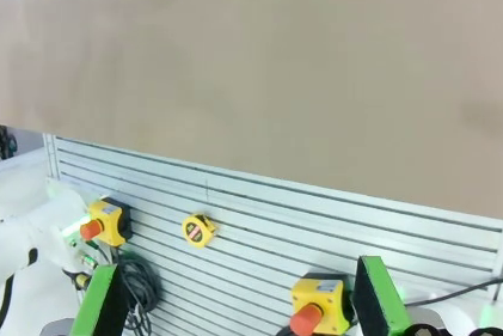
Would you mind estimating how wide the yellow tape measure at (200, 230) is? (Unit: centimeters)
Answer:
Roughly 5.8 centimeters
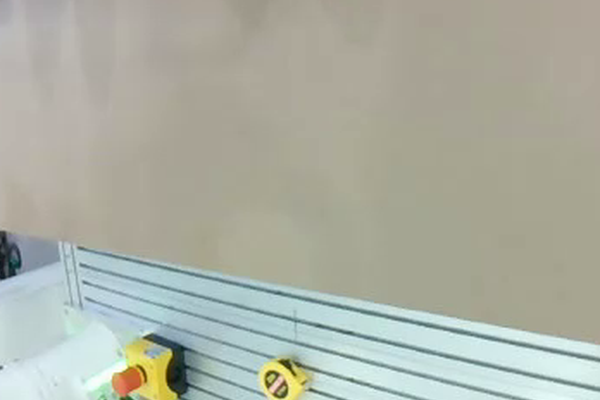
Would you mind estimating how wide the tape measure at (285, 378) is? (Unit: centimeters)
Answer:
Roughly 5.9 centimeters
